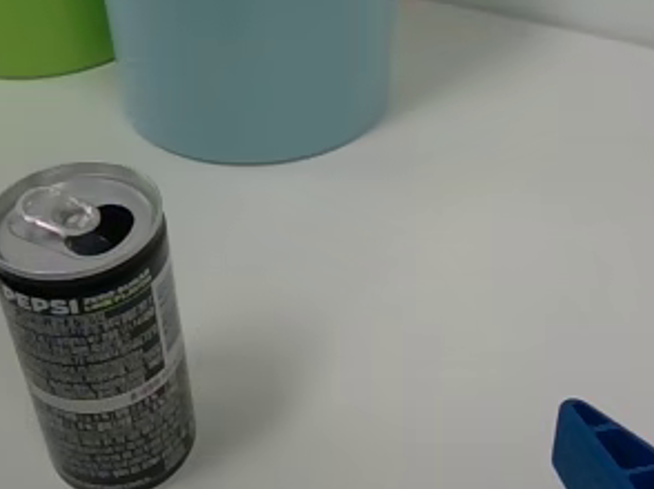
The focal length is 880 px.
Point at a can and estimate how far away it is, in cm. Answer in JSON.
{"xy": [94, 327], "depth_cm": 24.3}
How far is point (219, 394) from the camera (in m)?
0.324
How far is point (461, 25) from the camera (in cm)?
54.9
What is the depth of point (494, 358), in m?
0.329
